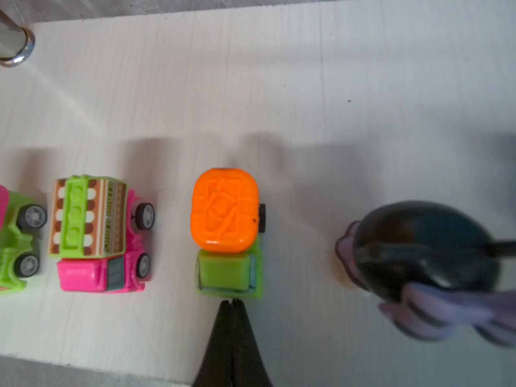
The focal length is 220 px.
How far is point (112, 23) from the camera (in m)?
0.151
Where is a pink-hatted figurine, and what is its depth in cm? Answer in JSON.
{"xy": [418, 254], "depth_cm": 5.7}
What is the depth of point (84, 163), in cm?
12.9
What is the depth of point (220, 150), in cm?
12.0
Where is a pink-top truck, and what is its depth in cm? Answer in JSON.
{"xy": [97, 214], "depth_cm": 8.3}
